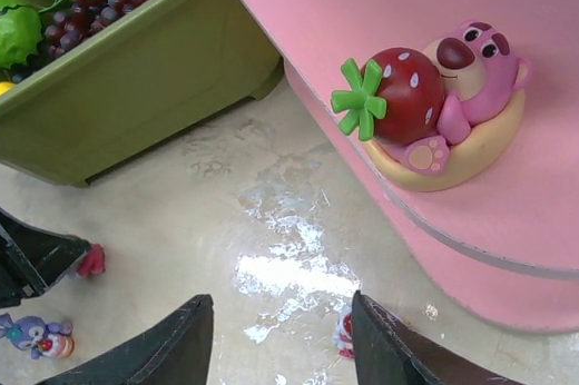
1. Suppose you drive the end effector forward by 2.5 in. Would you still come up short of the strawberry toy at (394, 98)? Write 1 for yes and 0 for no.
0
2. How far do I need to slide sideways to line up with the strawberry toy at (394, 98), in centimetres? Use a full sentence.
Compared with the fingertips, the strawberry toy at (394, 98) sits off to the side by 3.6 cm right.
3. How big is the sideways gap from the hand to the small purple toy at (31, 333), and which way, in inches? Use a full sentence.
Measured left/right from the fingertips, the small purple toy at (31, 333) sits 10.2 in left.
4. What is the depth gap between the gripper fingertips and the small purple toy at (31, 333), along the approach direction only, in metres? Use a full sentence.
In the gripper's forward direction, the gap from the tips to the small purple toy at (31, 333) measures 0.138 m.
